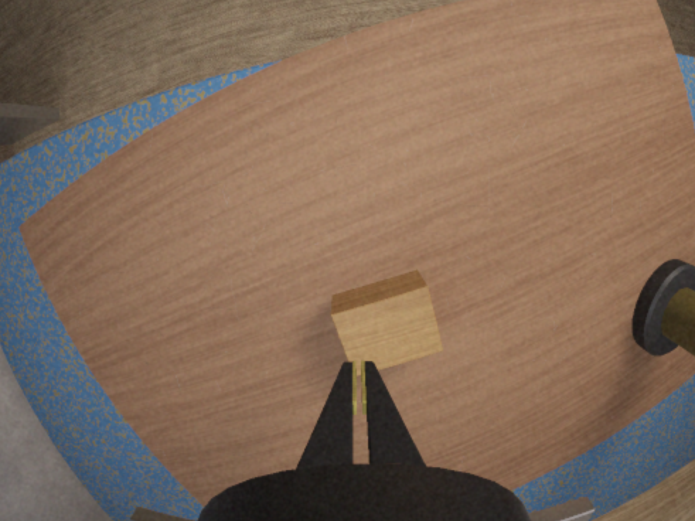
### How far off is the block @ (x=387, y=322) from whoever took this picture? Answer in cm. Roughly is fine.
About 20 cm.

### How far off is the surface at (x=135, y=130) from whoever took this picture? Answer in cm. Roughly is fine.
About 20 cm.

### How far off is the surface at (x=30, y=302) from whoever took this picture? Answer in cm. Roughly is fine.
About 23 cm.

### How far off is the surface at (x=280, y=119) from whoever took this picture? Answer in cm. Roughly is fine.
About 20 cm.

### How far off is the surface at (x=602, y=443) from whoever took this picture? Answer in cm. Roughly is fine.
About 29 cm.

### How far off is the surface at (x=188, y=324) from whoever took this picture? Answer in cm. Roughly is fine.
About 24 cm.

